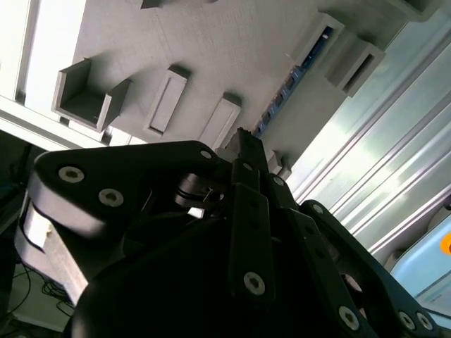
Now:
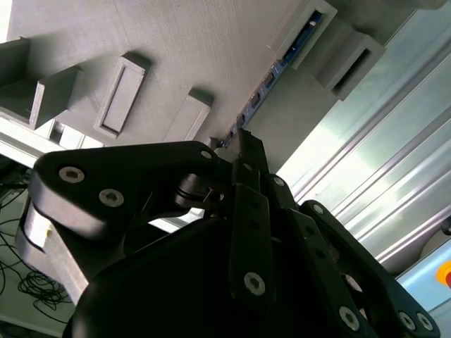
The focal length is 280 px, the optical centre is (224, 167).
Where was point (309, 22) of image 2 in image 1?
[322, 36]
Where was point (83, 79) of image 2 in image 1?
[133, 89]
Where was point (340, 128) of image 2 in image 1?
[350, 120]
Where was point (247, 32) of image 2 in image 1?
[270, 44]
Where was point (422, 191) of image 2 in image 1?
[424, 173]
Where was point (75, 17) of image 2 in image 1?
[129, 40]
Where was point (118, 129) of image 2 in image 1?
[163, 130]
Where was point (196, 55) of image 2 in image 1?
[228, 65]
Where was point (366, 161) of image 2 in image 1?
[373, 148]
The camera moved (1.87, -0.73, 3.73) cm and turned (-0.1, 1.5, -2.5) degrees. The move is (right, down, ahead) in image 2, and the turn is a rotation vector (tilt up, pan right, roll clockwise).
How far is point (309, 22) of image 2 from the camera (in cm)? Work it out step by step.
In image 1: (322, 36)
Lens distortion: small
Corrected for the turn = (322, 36) rotated by (0.1, -1.5, 2.5) degrees = (319, 41)
Shift in y = 41 - 22 = 19 px
Pixels from centre = 41 - 167 = -126 px
Depth = (focal length × move down - pixels from centre × move ahead) / shift = (280 × (-0.73) - (-126) × 3.73) / 19 = (-204.4 - (-469.98)) / 19 = 265.58 / 19 = 14.0 cm
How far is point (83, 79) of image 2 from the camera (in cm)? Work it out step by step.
In image 1: (133, 89)
Lens distortion: small
Corrected for the turn = (133, 89) rotated by (0.1, -1.5, 2.5) degrees = (128, 84)
Shift in x = 128 - 83 = 45 px
Pixels from centre = 128 - 224 = -96 px
Depth = (focal length × move right - pixels from centre × move ahead) / shift = (280 × 1.87 - (-96) × 3.73) / 45 = (523.6 - (-358.08)) / 45 = 881.68 / 45 = 19.6 cm
